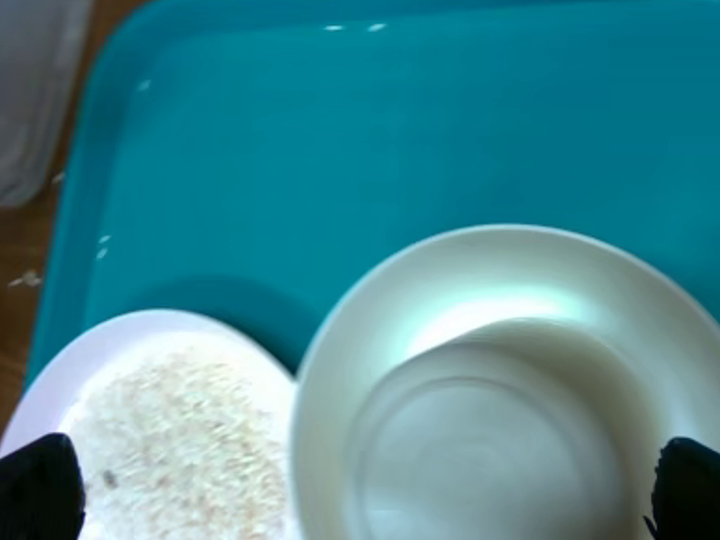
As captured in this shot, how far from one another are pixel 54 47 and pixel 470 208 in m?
0.255

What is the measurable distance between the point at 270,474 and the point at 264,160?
123 millimetres

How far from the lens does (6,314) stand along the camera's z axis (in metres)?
0.315

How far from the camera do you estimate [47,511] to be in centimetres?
8.8

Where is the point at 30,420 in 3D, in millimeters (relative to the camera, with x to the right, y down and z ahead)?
(-144, 65, 265)

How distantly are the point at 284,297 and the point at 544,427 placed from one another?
145 millimetres

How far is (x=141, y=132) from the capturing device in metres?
0.285

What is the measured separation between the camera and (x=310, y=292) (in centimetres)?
23.3

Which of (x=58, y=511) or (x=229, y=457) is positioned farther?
(x=229, y=457)

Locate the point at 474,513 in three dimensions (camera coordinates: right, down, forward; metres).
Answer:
(0.021, 0.045, 0.112)

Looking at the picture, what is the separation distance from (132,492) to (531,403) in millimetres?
186

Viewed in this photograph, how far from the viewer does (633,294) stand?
140mm

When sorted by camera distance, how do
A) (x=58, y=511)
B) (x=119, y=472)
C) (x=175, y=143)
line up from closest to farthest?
(x=58, y=511) → (x=119, y=472) → (x=175, y=143)

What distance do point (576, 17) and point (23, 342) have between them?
292 mm

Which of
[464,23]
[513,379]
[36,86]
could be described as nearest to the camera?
[513,379]

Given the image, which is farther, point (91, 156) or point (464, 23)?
point (91, 156)

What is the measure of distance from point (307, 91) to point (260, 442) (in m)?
0.139

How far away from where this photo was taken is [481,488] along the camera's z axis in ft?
0.366

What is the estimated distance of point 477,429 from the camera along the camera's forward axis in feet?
0.371

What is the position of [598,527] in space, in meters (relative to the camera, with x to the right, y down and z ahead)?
(0.041, 0.044, 0.104)

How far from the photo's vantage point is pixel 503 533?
4.29 inches

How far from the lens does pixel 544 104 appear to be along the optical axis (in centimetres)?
20.2
